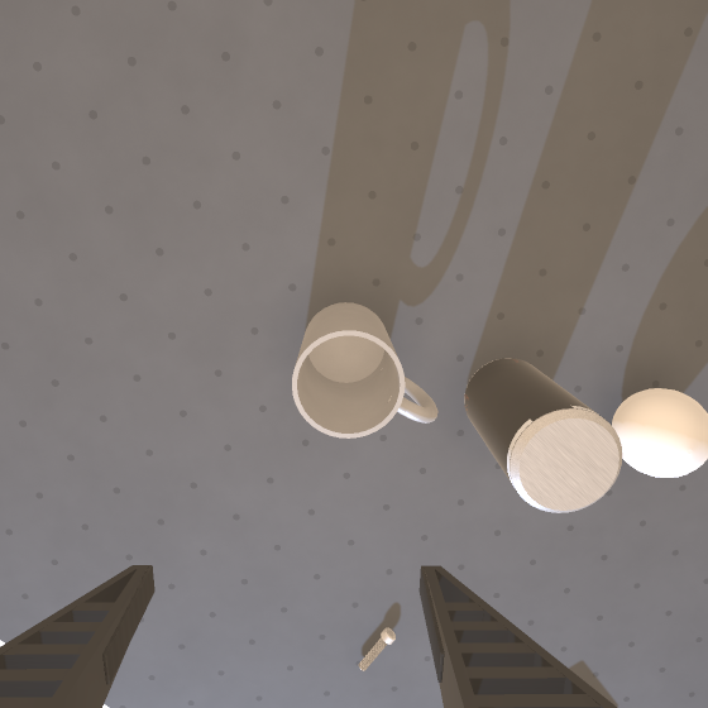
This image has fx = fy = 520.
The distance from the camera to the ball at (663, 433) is 36.3 cm.
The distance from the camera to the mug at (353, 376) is 40.5 cm.
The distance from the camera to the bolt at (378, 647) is 46.3 cm.
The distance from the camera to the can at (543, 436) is 29.4 cm.
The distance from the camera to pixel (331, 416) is 33.1 cm.
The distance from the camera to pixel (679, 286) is 39.9 cm.
